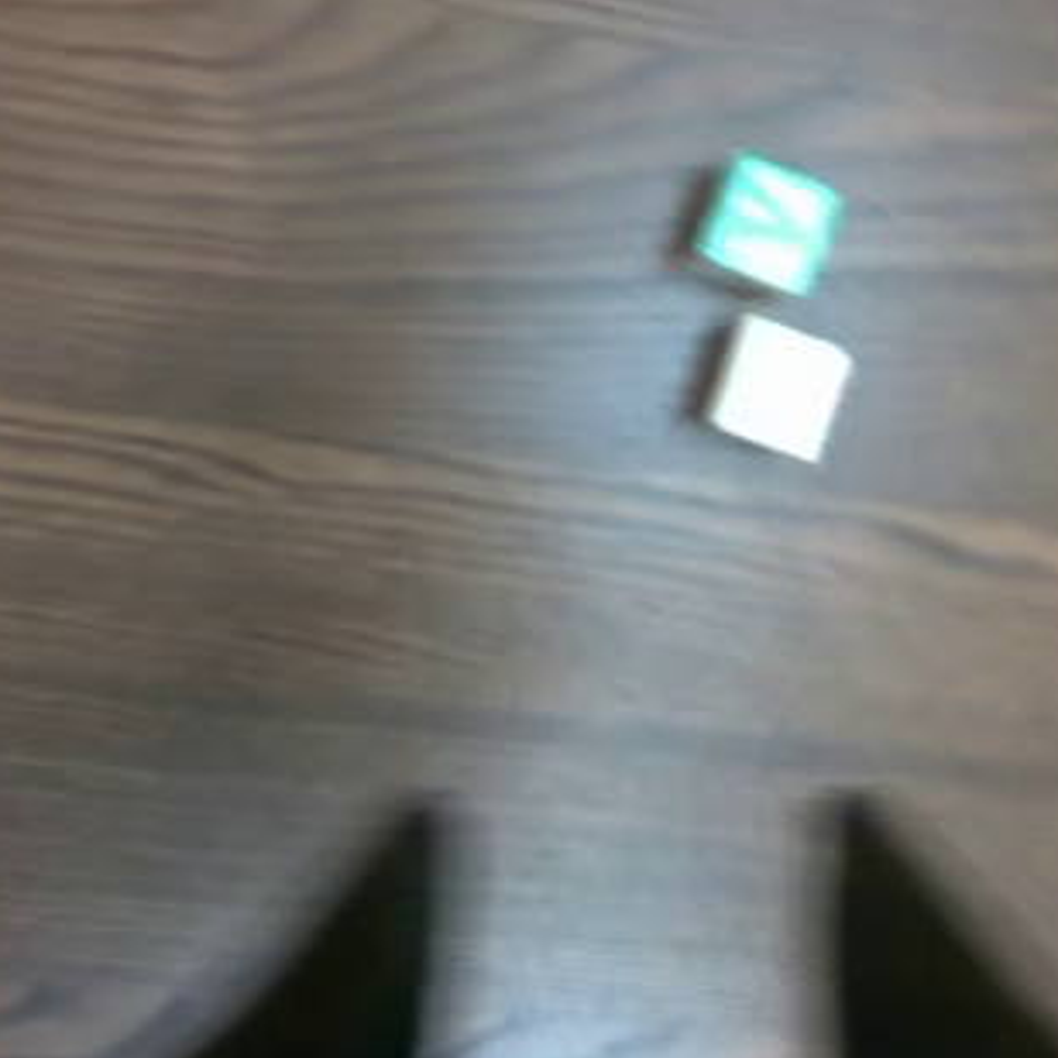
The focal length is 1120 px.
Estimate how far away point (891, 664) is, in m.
0.333
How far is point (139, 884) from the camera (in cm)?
31.0
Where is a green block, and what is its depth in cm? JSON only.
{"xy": [771, 221], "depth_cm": 28.9}
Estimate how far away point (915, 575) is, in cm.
33.2
